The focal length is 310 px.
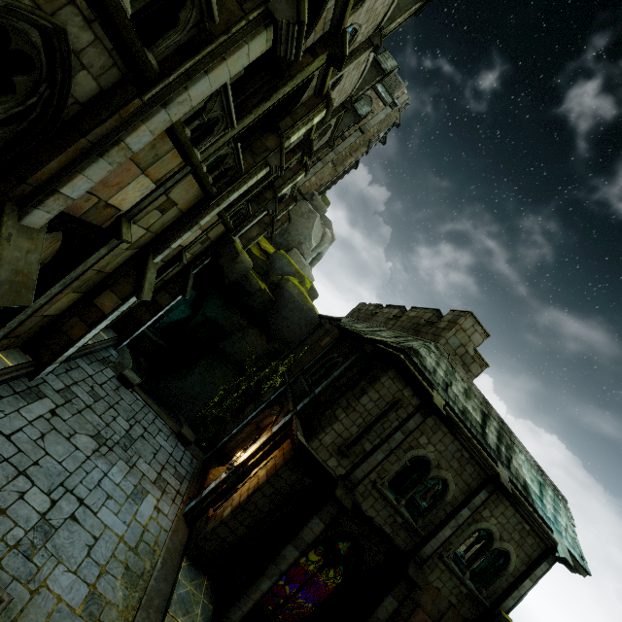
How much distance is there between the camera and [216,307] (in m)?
22.3

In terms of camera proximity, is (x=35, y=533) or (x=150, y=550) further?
(x=150, y=550)

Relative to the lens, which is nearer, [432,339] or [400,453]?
[400,453]

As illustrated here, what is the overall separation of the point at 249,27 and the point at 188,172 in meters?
4.18

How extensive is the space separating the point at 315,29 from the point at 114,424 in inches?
580

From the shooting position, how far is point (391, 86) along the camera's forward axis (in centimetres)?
3409

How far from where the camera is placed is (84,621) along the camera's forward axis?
6922mm

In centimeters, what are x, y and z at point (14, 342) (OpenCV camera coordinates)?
(-928, 99, 972)

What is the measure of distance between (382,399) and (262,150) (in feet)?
31.7

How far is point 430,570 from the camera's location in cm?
1093

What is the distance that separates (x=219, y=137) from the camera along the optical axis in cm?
824

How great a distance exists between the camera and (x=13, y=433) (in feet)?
28.4

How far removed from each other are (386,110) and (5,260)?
1474 inches

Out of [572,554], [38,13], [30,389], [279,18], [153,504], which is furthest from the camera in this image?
[572,554]

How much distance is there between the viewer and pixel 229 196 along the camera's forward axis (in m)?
11.2

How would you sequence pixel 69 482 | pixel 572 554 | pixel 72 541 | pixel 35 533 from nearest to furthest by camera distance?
1. pixel 35 533
2. pixel 72 541
3. pixel 69 482
4. pixel 572 554

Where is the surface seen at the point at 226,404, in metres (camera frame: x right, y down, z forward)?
(-5.25, 5.86, 19.44)

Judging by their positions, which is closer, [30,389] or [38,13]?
[38,13]

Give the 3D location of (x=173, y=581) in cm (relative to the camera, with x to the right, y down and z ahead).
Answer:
(-414, 815, 937)

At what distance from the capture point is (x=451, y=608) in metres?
11.1

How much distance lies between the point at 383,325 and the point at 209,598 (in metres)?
13.8

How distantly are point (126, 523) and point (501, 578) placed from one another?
13.2 meters

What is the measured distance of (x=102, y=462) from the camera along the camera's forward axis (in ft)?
34.3
